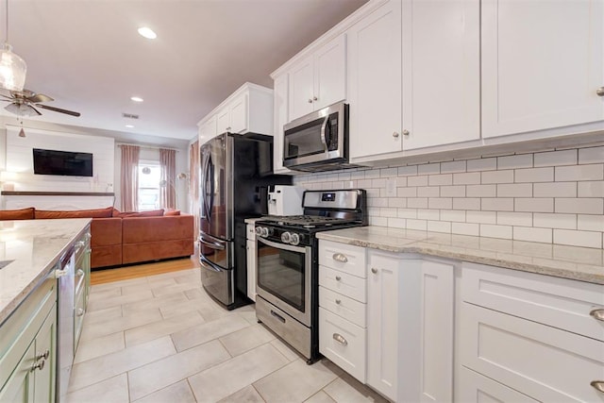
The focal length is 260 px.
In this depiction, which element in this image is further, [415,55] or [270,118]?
[270,118]

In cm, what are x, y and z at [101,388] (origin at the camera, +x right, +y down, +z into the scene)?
(-117, 109, 154)

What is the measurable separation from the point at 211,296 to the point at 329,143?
2095 millimetres

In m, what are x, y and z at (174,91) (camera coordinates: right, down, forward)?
(-1.82, -1.57, 3.75)

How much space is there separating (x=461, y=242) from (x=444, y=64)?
37.0 inches

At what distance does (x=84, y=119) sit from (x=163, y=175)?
81.2 inches

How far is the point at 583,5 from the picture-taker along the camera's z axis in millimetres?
1010

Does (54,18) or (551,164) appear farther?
(54,18)

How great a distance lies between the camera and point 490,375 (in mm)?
1050

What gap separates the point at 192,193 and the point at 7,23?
4531 mm

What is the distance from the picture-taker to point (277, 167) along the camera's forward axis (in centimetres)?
266

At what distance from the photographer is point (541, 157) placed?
53.1 inches

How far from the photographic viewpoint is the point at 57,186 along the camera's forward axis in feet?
18.8

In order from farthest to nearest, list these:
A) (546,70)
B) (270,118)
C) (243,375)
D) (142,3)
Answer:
(270,118)
(142,3)
(243,375)
(546,70)

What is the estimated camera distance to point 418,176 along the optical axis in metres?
1.85

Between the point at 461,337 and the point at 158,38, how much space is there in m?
3.22

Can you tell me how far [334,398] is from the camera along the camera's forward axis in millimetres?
1474

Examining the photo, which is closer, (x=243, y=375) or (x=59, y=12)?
(x=243, y=375)

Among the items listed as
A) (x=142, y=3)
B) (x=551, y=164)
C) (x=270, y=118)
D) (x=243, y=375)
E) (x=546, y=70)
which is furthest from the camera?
(x=270, y=118)

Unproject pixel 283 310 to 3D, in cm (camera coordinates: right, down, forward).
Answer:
(-14, 81, 195)

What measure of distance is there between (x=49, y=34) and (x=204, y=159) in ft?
5.66

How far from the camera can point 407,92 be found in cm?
156

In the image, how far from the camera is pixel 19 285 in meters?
0.71
